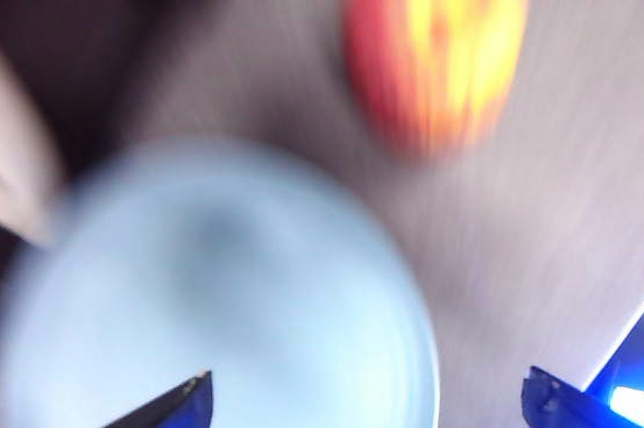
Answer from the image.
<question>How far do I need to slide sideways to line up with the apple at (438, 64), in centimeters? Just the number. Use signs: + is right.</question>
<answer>+2.4</answer>
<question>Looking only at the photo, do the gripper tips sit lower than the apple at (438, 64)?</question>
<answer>yes</answer>
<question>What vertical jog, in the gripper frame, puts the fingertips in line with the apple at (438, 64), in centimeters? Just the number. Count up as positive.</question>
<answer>+7.7</answer>
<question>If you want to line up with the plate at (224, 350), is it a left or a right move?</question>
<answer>left</answer>
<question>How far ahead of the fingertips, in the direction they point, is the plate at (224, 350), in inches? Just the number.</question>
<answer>4.1</answer>
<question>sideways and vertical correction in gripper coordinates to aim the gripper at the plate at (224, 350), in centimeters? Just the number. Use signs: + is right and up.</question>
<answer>-6.8, -4.5</answer>
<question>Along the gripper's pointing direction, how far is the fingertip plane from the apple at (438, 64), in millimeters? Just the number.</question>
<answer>89</answer>
